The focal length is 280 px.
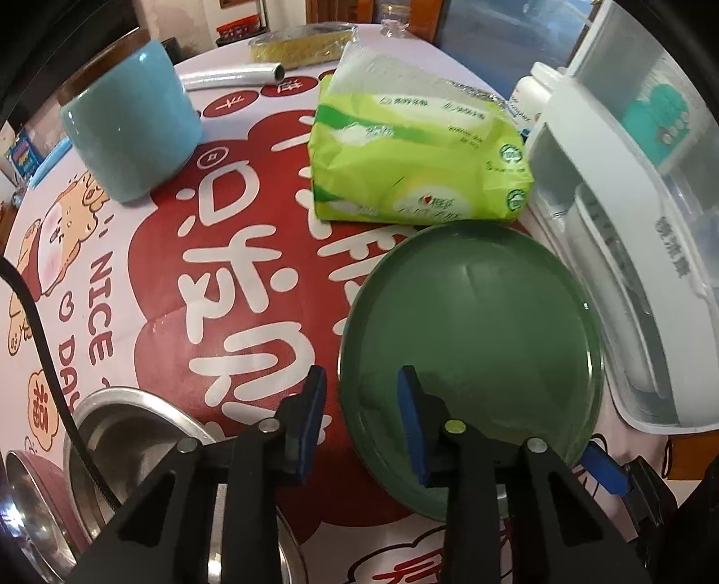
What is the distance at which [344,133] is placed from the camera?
0.398 ft

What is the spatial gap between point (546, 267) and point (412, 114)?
0.129m

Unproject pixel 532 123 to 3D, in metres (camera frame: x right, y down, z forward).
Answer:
(0.145, -0.151, 0.158)

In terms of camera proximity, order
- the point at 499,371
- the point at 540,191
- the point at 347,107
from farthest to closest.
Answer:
the point at 540,191 → the point at 499,371 → the point at 347,107

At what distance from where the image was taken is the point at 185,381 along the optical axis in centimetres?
13.7

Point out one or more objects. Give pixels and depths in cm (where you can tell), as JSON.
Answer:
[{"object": "wrapped sponge", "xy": [301, 43]}, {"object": "steel bowl", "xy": [134, 431]}, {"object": "dark green plate", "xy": [485, 314], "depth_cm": 15.1}, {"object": "blue canister", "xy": [130, 121]}, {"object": "green tissue pack", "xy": [414, 157], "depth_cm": 12.2}, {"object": "metal tube", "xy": [234, 76]}]

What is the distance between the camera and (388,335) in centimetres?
14.3

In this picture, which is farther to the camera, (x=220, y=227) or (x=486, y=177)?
(x=220, y=227)

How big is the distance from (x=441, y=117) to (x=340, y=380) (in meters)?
0.148

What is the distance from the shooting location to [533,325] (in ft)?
0.489

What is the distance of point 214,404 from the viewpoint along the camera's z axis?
0.135 m

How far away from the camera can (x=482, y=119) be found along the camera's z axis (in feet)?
0.404

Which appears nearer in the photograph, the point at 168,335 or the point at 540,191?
the point at 168,335

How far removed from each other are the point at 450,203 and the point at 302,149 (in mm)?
131

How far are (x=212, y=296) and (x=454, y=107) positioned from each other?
182 mm

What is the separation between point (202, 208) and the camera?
0.569ft

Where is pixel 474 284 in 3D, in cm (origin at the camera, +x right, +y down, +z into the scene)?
(6.9, -1.2, 15.3)

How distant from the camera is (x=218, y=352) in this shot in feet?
0.472
